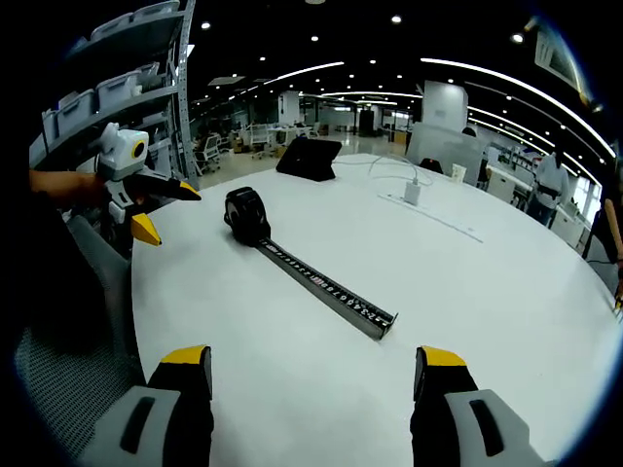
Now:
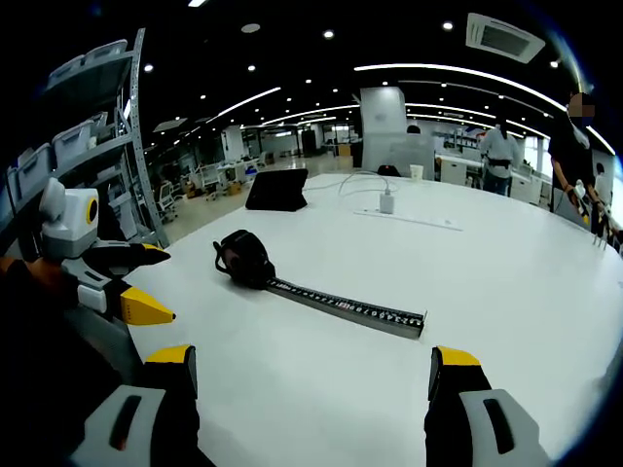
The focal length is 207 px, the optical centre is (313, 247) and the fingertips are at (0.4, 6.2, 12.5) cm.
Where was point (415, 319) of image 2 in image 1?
[383, 318]
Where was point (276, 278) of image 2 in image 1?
[270, 239]
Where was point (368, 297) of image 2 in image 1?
[348, 280]
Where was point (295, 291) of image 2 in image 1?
[280, 255]
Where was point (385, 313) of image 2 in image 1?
[355, 301]
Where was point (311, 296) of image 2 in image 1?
[292, 263]
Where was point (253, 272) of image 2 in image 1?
[248, 229]
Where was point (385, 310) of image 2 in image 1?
[356, 298]
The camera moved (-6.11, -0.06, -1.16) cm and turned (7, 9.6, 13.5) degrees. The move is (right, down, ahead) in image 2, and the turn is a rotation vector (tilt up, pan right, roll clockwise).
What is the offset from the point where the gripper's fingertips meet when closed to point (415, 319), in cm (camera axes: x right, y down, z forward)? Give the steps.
Same point in image 1: (383, 318)
Lens distortion: too large to triangulate
Estimated depth ≈ 20.9 cm
Right of the camera ≈ 11.8 cm
Down from the camera ≈ 8.3 cm
Offset = (right, down, depth) − fingertips = (11.8, 8.3, 20.9) − (0.4, 6.2, 12.5) = (11.4, 2.1, 8.4) cm
Between the fingers? no
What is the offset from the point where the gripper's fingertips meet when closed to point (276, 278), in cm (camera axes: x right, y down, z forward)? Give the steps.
Same point in image 1: (270, 239)
Lens distortion: small
With the camera's turn undone = (270, 239) rotated by (-7, -9.6, -13.5) degrees = (234, 280)
Shift in x = 234 − 276 = -42 px
Pixels from centre = 234 − 313 = -79 px
Depth = (focal length × move right − pixels from centre × move ahead) / shift = (207 × (-6.11) − (-79) × (-1.16)) / (-42) = (-1264.77 − 91.64) / (-42) = -1356.41 / (-42) = 32.3 cm
Right of the camera ≈ -5.9 cm
Down from the camera ≈ 5.0 cm
Offset = (right, down, depth) − fingertips = (-5.9, 5.0, 32.3) − (0.4, 6.2, 12.5) = (-6.3, -1.2, 19.8) cm
Between the fingers? no
